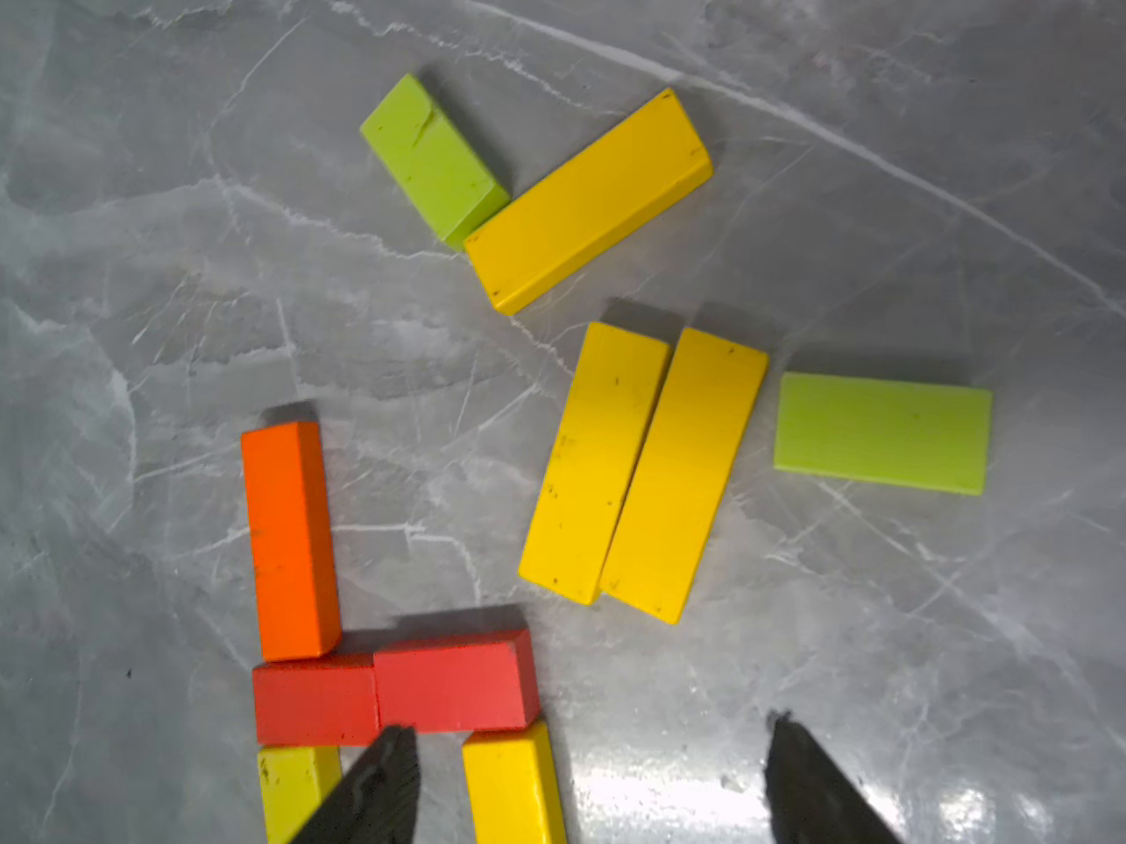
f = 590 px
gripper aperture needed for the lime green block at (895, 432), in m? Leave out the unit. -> 0.03
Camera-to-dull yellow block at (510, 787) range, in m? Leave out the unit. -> 0.21
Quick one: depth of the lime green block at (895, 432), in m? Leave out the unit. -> 0.18
